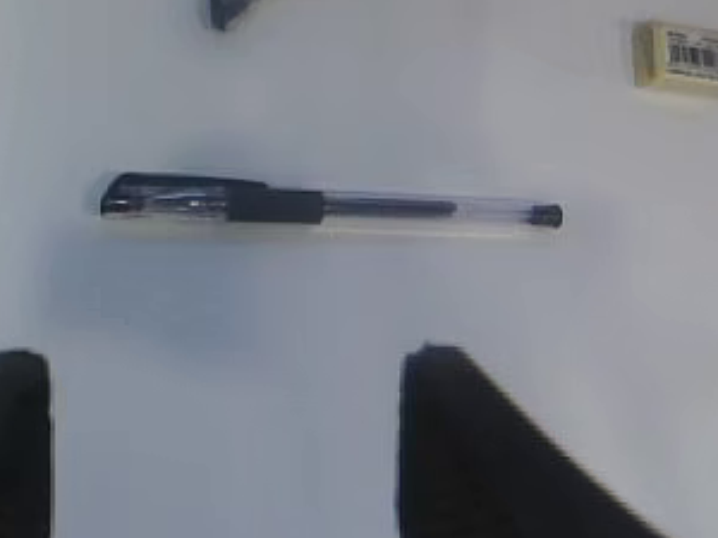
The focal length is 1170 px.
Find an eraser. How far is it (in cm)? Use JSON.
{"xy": [683, 53], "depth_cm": 40.5}
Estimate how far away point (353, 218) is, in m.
0.36
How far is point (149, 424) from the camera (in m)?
0.33
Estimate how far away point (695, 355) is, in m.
0.39
